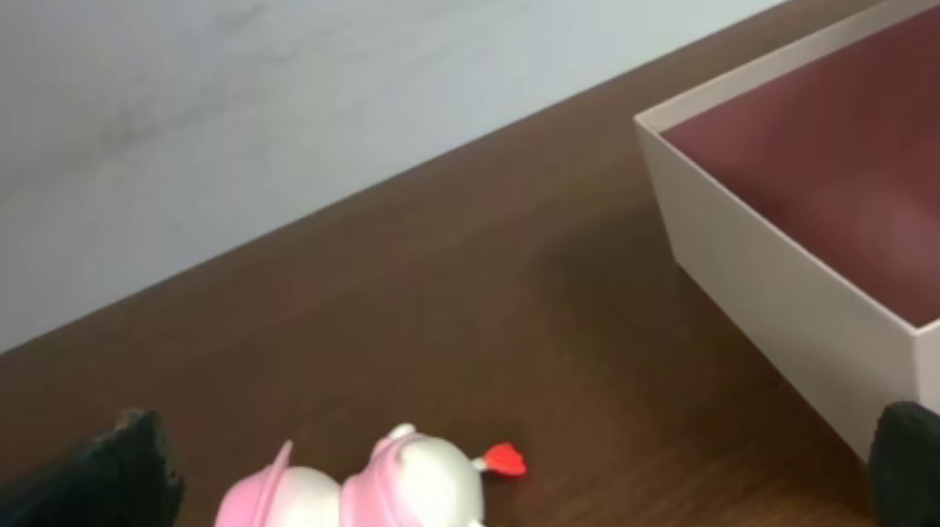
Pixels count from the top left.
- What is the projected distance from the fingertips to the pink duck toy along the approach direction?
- Something like 116 mm.
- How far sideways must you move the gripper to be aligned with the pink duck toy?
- 52 mm to the left.
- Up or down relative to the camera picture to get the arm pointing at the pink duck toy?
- The gripper should go down.
